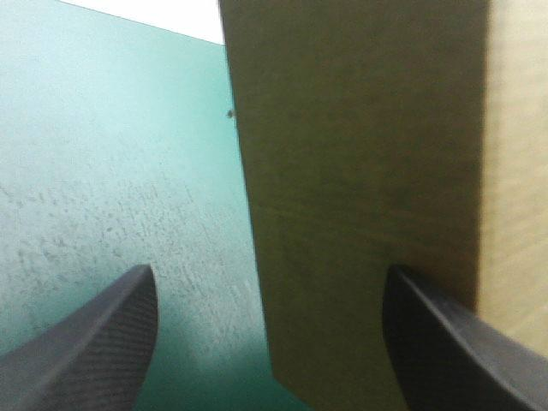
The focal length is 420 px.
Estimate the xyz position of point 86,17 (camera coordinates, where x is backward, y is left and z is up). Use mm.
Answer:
(-617, 265, 241)

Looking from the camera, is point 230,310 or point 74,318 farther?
point 230,310

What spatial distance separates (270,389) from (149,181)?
0.869 feet

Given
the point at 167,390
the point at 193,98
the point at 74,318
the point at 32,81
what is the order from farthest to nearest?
the point at 193,98
the point at 32,81
the point at 167,390
the point at 74,318

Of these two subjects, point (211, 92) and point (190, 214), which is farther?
point (211, 92)

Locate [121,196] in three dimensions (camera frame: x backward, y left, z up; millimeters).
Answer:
(-457, 160, -13)

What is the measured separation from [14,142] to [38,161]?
2.7 centimetres

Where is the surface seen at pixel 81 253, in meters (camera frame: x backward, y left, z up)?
(-0.385, 0.170, -0.062)

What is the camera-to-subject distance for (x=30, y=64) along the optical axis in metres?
0.481

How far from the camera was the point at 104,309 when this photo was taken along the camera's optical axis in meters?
0.089

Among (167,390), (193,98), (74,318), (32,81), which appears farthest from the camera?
(193,98)

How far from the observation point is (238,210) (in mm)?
591

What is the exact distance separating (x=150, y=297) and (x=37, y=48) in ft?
1.644

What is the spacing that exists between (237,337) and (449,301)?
39.1 centimetres

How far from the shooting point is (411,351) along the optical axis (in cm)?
10.0

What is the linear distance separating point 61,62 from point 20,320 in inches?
12.90

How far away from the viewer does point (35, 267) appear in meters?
0.349

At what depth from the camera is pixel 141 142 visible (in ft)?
1.747

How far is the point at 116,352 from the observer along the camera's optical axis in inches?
3.57

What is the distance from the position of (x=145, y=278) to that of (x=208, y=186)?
0.475 m

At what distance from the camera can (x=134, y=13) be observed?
2.574 feet

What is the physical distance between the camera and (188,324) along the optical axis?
16.49 inches
